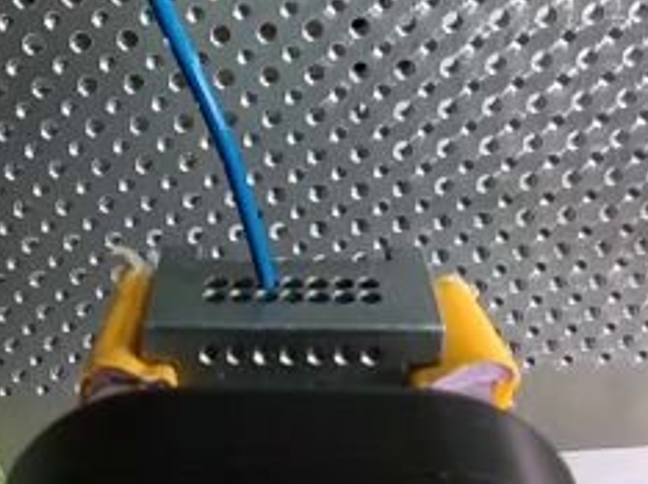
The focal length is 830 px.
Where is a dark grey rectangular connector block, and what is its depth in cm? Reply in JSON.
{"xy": [342, 327], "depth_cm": 11.1}
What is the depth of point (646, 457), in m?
0.483
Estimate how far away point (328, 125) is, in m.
0.380
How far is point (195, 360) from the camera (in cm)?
11.4
